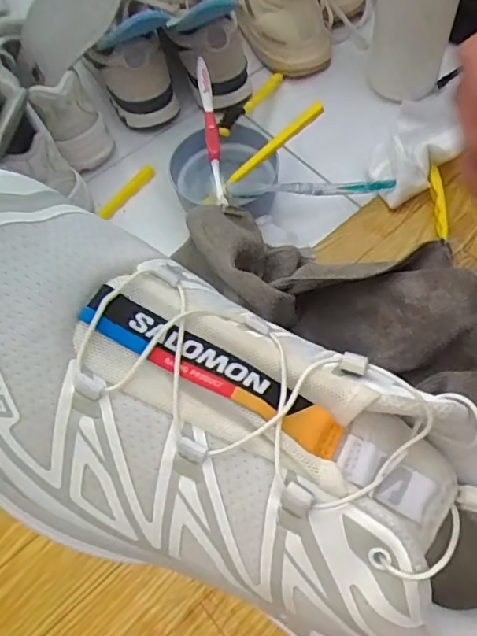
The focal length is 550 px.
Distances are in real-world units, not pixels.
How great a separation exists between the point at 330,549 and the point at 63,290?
4.48 inches

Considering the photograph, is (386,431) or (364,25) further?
(364,25)

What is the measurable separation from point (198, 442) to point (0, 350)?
66mm

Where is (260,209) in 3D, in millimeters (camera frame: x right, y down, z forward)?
(23, -108, 540)

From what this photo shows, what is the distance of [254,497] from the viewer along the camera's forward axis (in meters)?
0.166

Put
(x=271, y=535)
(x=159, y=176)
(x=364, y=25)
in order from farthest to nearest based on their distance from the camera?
(x=364, y=25) → (x=159, y=176) → (x=271, y=535)

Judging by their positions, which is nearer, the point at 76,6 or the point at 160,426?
the point at 160,426

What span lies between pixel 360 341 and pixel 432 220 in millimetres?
174

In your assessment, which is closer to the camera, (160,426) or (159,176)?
(160,426)

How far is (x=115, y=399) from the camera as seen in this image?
0.570 ft

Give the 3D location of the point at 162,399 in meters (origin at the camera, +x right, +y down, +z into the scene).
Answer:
(-0.024, 0.026, 0.174)

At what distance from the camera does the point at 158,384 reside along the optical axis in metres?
0.174

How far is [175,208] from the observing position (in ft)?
2.103

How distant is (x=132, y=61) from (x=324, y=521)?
0.553 metres

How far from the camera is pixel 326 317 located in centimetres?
50.2

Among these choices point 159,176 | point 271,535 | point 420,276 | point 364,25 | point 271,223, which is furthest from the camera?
point 364,25

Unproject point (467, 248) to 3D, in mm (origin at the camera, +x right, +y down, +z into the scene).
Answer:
(233, -71, 541)

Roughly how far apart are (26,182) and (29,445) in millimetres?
87

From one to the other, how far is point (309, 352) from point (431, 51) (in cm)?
54.9

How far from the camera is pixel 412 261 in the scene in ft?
1.684

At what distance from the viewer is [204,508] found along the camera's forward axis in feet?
0.562

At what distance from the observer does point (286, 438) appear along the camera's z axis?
6.55 inches

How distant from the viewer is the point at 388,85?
622mm
